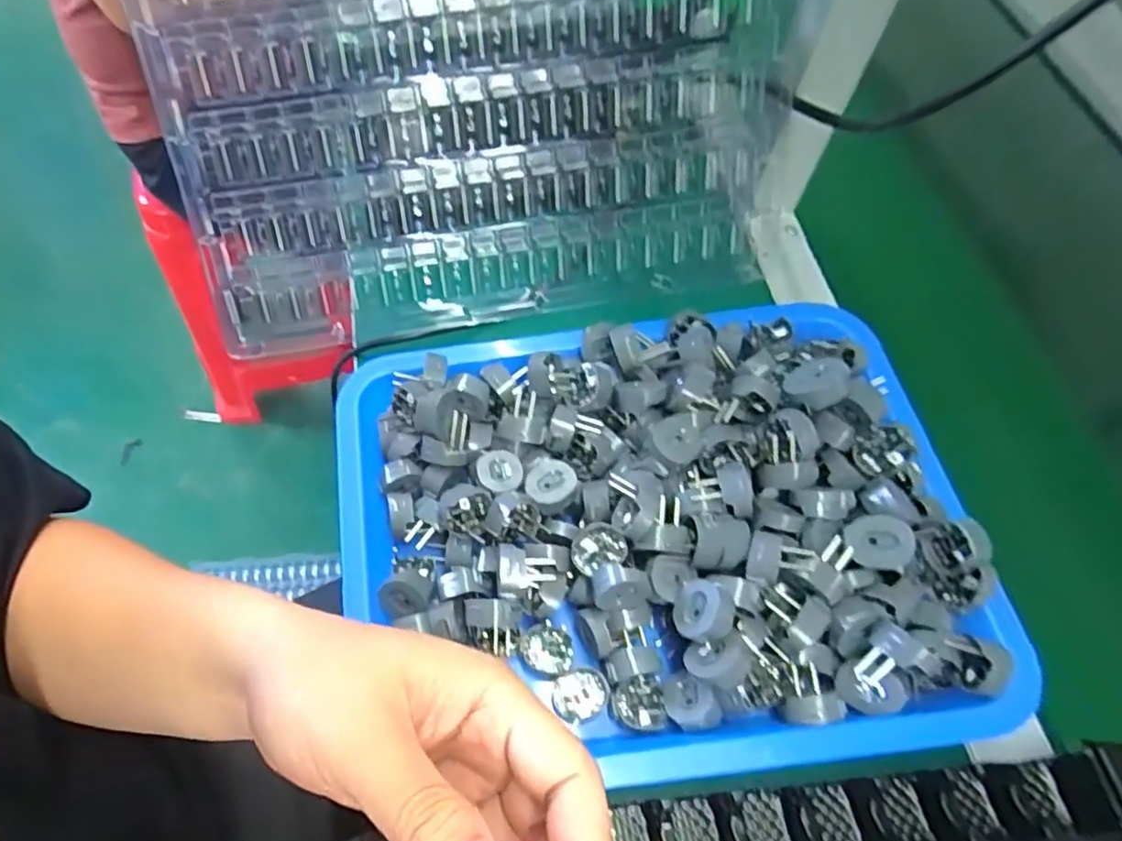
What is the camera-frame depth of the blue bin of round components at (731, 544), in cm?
35.1
